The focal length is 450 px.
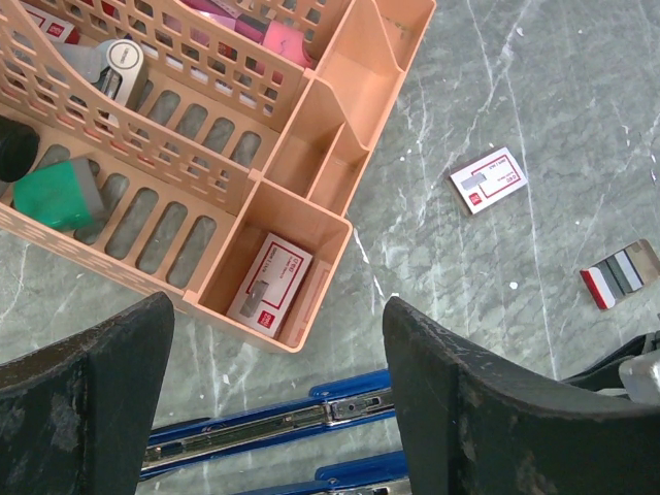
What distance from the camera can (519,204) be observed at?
0.417 m

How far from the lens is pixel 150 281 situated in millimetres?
229

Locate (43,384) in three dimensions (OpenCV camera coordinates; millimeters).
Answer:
(-48, 23, 70)

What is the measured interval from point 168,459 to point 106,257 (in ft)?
0.438

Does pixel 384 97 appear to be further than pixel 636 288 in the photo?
No

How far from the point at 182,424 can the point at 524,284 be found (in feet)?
0.988

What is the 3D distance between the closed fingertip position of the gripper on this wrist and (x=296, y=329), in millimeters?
125

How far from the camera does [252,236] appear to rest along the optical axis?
1.089 feet

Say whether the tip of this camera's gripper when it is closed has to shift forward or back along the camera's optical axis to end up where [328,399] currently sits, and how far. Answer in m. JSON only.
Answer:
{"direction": "forward", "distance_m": 0.156}

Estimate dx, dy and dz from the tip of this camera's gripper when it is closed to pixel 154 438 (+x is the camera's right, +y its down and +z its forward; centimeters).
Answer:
(-9.2, 10.1, 11.9)

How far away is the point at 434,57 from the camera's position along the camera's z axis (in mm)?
430

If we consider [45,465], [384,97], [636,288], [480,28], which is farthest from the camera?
[480,28]

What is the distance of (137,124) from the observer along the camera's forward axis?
253 mm

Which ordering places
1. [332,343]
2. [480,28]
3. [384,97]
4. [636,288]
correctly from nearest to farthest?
[332,343], [384,97], [636,288], [480,28]

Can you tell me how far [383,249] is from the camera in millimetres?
368

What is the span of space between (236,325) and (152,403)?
0.370 feet

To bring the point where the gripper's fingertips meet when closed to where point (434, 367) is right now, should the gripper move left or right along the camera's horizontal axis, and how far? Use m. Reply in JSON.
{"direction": "right", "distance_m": 0.040}

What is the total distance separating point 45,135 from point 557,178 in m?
0.441

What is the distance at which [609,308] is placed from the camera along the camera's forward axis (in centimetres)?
41.8

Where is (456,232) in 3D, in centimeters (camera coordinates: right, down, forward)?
(10.8, -1.3, 39.2)

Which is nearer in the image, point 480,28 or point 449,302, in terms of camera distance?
point 449,302

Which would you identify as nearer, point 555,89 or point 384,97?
point 384,97

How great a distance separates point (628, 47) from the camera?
1.669ft

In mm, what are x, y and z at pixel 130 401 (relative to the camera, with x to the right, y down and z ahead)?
(-50, 38, 106)

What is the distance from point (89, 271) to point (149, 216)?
57 millimetres

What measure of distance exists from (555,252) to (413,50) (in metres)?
0.219

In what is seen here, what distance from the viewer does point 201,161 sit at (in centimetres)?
28.5
